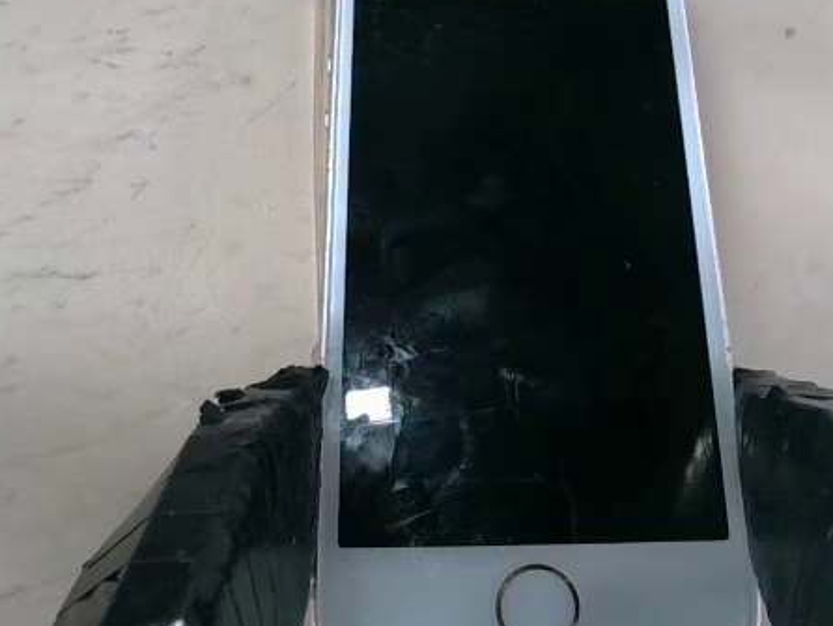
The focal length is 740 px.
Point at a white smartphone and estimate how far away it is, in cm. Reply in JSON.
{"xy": [531, 520], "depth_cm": 9.5}
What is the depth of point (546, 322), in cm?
10.3
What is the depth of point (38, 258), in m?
0.116
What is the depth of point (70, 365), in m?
0.113
